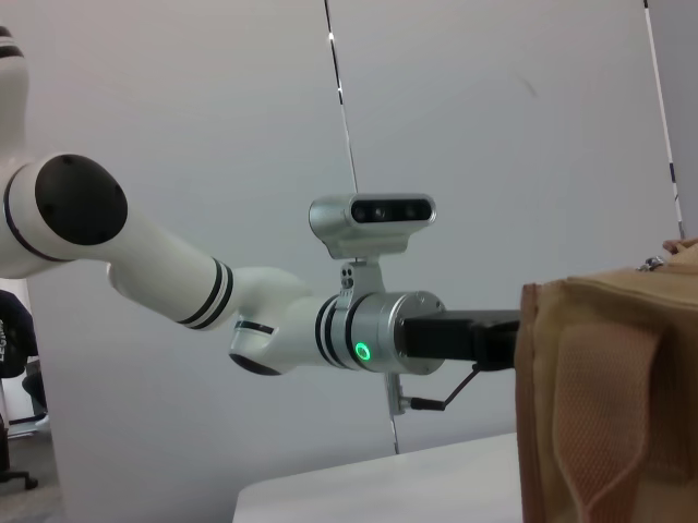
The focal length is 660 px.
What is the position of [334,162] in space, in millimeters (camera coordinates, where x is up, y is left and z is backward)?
(122, 27, -799)

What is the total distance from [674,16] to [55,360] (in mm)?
825

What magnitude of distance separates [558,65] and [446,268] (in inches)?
11.18

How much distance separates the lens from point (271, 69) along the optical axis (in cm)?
79.1

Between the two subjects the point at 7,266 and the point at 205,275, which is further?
the point at 205,275

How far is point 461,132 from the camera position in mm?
810

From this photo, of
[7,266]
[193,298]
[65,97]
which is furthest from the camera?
[65,97]

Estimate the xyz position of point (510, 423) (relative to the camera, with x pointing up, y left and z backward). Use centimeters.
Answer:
(-19.9, -19.2, -82.6)

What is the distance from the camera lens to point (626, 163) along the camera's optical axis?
826mm

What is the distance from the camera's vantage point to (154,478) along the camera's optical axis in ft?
2.57

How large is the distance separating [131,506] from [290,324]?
0.40 metres

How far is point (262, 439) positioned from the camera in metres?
0.79

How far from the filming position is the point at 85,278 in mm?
774

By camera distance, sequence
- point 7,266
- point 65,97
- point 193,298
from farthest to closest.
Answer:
1. point 65,97
2. point 193,298
3. point 7,266

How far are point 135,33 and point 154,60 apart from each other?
37 mm

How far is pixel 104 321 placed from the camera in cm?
77.6

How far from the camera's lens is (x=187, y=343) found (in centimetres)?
78.3

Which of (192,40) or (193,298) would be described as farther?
(192,40)

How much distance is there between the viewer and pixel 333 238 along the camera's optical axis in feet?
1.63

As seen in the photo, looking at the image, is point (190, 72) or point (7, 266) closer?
point (7, 266)

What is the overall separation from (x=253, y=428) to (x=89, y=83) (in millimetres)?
448

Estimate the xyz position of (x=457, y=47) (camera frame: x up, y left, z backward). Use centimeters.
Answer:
(26.3, -12.3, -80.7)

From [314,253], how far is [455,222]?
0.581ft
